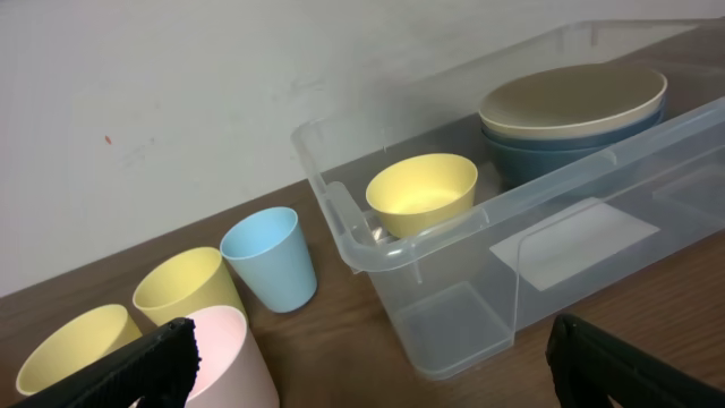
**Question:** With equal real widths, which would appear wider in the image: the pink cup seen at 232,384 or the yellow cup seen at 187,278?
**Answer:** the pink cup

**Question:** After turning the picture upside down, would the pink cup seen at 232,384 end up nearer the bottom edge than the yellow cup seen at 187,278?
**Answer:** no

